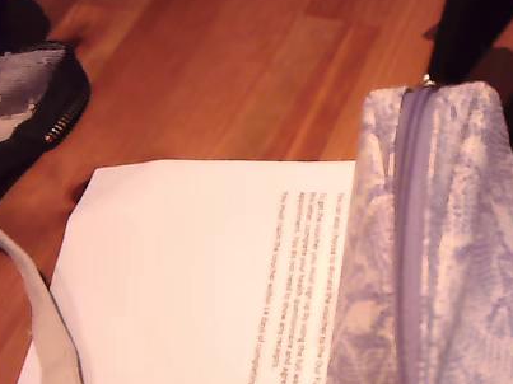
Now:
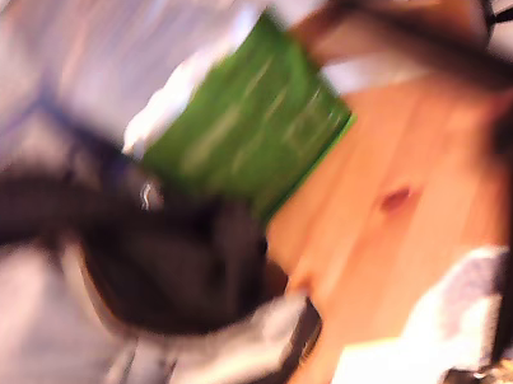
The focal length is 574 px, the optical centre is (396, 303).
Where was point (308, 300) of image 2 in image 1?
[71, 52]
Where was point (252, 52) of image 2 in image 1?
out of view
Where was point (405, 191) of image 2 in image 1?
out of view
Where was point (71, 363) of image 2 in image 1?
out of view
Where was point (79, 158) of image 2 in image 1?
out of view
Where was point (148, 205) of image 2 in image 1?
out of view
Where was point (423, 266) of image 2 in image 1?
[250, 37]
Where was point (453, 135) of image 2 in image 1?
out of view
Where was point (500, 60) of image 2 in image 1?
moved
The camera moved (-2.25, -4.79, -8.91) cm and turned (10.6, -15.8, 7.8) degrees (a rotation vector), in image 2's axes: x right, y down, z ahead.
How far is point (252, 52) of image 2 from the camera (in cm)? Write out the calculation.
Match in image 1: out of view, so can't triangulate
Estimated depth ≈ 47.1 cm
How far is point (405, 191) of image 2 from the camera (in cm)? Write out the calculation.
Match in image 1: out of view, so can't triangulate
Estimated depth ≈ 48.0 cm
